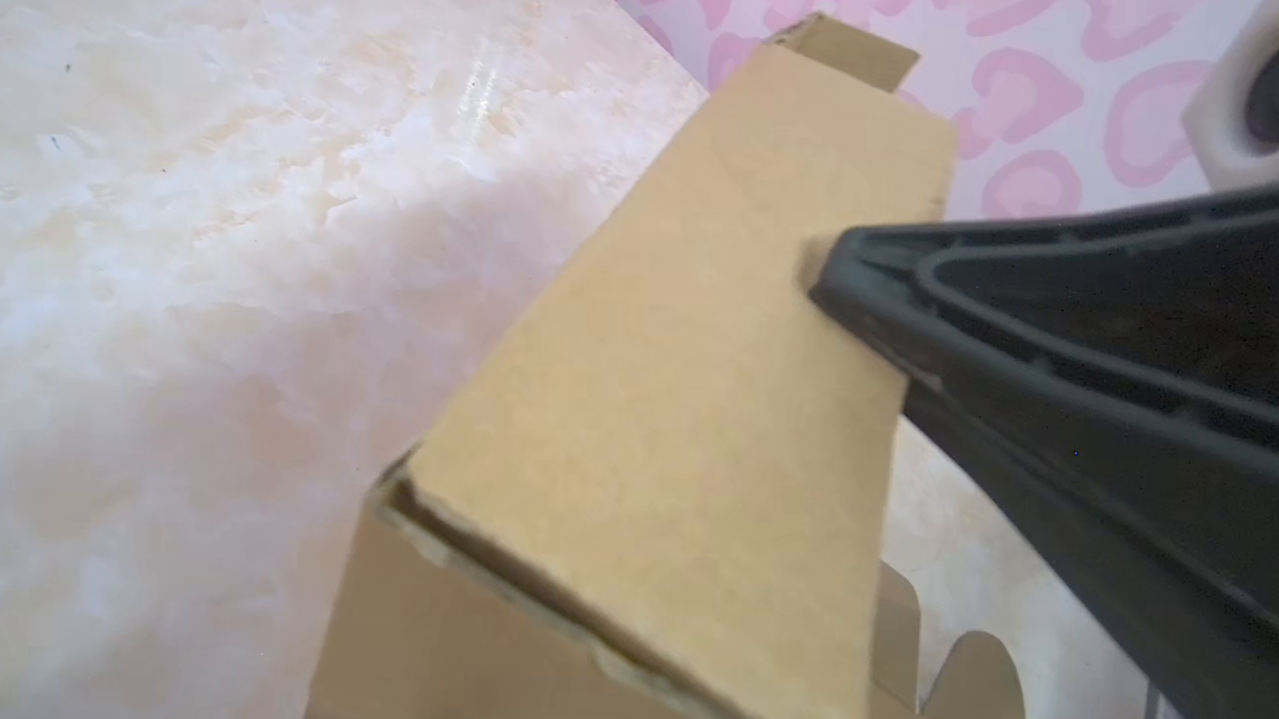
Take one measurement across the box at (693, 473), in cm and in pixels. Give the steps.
True size ≈ 5.3 cm
Edge pixels: (448, 408), (880, 524)
Apparent size = √((880 - 448)² + (524 - 408)²) = 447 px
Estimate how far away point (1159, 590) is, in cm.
8.0
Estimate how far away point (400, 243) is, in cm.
30.5
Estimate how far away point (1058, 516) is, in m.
0.09
